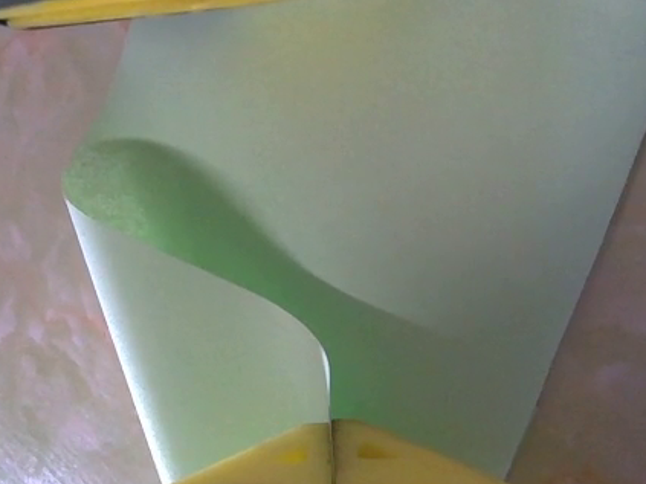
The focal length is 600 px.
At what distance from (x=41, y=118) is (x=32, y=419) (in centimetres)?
7.7

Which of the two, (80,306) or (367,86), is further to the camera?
(80,306)

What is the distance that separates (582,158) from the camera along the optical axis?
3.24 inches

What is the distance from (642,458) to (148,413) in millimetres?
94

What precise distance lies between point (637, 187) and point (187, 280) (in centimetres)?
8.2

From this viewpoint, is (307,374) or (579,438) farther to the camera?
(307,374)

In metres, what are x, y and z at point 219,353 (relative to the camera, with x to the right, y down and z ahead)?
(-0.020, 0.022, 0.117)

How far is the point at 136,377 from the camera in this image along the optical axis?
5.16 inches

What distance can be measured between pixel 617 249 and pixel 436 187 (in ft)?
0.09

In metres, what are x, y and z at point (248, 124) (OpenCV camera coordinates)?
(-0.014, -0.022, 0.111)

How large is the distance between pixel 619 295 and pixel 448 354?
0.088ft

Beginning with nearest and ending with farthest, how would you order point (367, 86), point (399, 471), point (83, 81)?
point (399, 471)
point (367, 86)
point (83, 81)

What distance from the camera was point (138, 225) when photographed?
5.02 inches

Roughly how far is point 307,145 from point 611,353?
0.06 metres

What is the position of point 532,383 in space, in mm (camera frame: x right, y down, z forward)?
(31, 21, 89)

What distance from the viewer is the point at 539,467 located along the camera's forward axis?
8.9 centimetres

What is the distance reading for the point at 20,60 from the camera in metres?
0.15

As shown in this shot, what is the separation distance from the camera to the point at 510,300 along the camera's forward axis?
8.9cm

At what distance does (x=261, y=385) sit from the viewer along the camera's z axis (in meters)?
0.11

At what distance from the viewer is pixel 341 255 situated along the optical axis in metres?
0.10

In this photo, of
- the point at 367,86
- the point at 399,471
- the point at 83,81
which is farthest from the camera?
the point at 83,81

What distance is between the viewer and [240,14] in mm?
109

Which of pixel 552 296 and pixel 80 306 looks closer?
pixel 552 296
